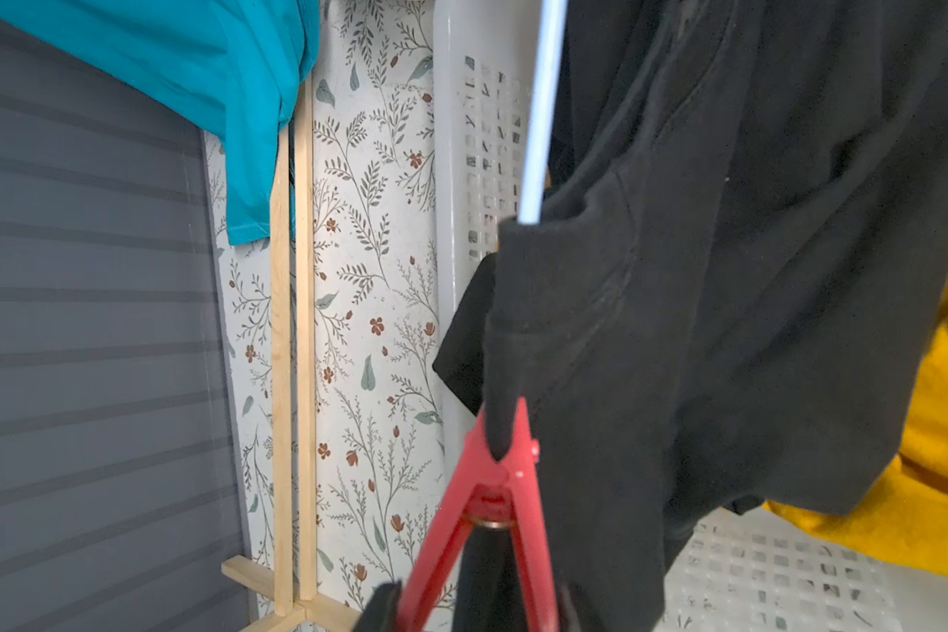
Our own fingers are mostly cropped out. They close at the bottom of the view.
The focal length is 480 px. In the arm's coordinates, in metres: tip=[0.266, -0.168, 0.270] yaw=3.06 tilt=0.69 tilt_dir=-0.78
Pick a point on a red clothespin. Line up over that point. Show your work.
Red clothespin: pixel (493, 500)
Spot straight below the gripper: (559, 525)
Offset right in the picture ≈ 0.003 m
Offset up in the picture ≈ 0.019 m
Picture right, in the arm's axes = (cos(yaw), sin(yaw)) = (cos(3.06), sin(3.06)) = (-0.997, 0.082)
Picture up, in the arm's axes = (-sin(yaw), cos(yaw)) = (-0.082, -0.997)
Move = offset right × picture right + offset up × picture up = 0.003 × (-0.997, 0.082) + 0.019 × (-0.082, -0.997) = (-0.005, -0.019) m
Goal = tip + move = (0.266, -0.168) + (-0.005, -0.019) = (0.261, -0.187) m
Length of the move = √((-0.005)² + (-0.019)²) = 0.01965 m
Lined up to begin with (within 0.02 m)? 0.01965 < 0.02, so yes
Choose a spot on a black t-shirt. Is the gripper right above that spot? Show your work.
Black t-shirt: pixel (755, 241)
Spot straight below the gripper: (559, 525)
Offset right in the picture ≈ 0.042 m
Offset up in the picture ≈ 0.079 m
Picture right, in the arm's axes = (cos(yaw), sin(yaw)) = (cos(3.06), sin(3.06)) = (-0.997, 0.082)
Picture up, in the arm's axes = (-sin(yaw), cos(yaw)) = (-0.082, -0.997)
Move = offset right × picture right + offset up × picture up = 0.042 × (-0.997, 0.082) + 0.079 × (-0.082, -0.997) = (-0.048, -0.075) m
Goal = tip + move = (0.266, -0.168) + (-0.048, -0.075) = (0.218, -0.243) m
Length of the move = √((-0.048)² + (-0.075)²) = 0.089 m
Lined up (within 0.02 m)? 0.089 ≥ 0.02, so no
